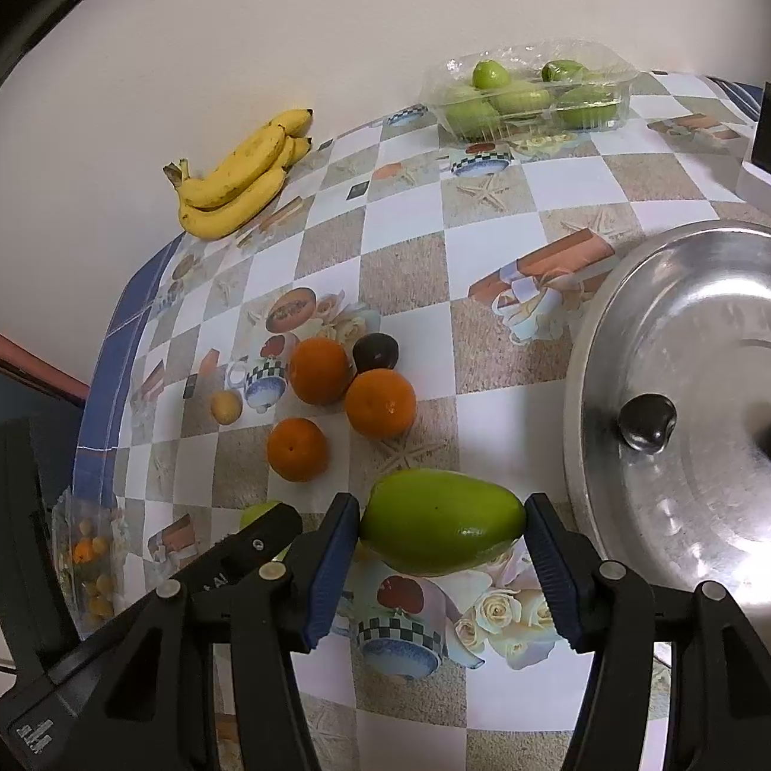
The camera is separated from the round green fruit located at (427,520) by 10.6 cm.
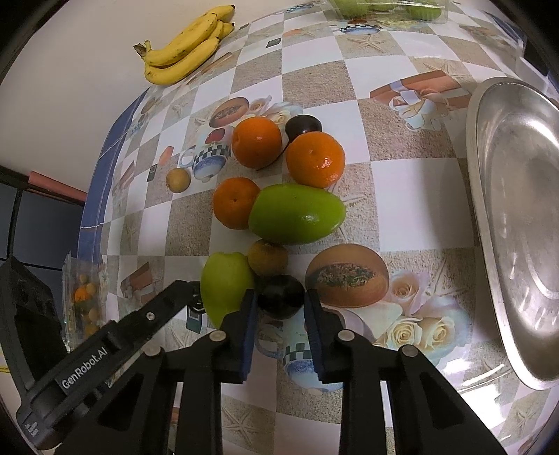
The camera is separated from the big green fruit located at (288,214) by 11.4 cm.
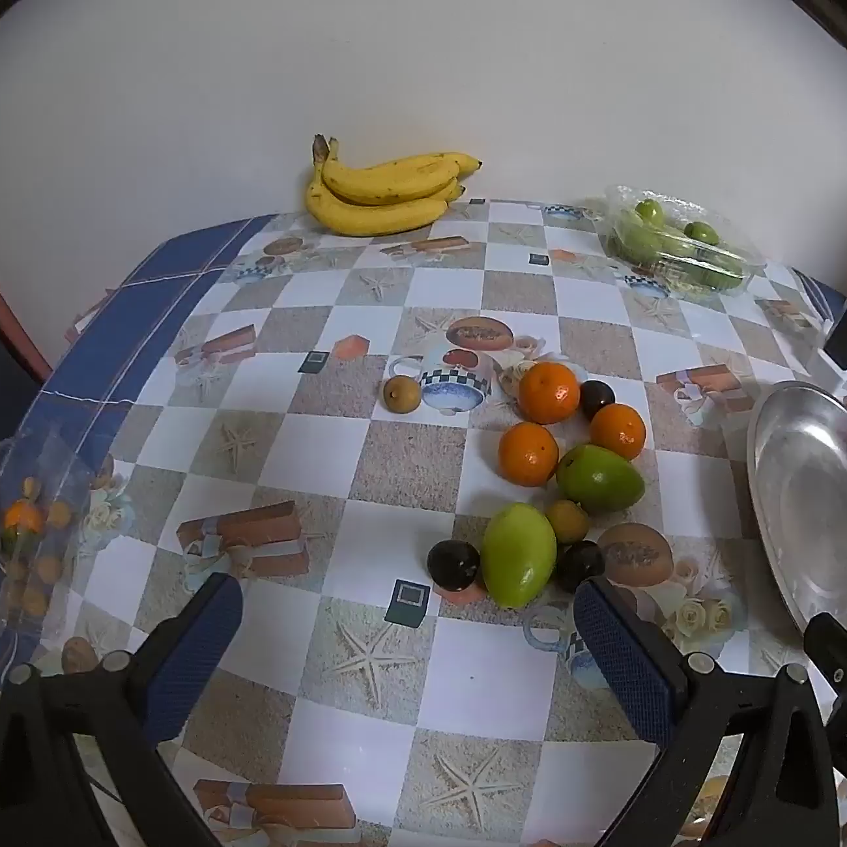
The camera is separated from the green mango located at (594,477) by 19.8 cm.
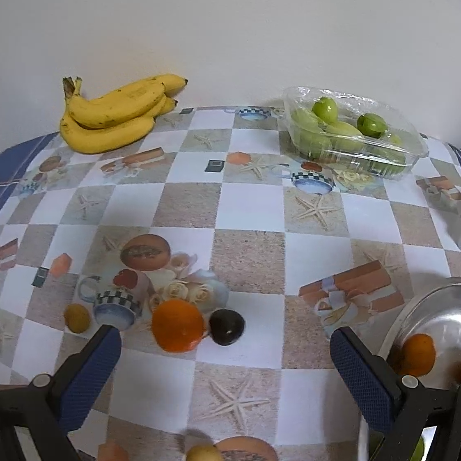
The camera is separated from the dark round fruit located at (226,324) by 17.9 cm.
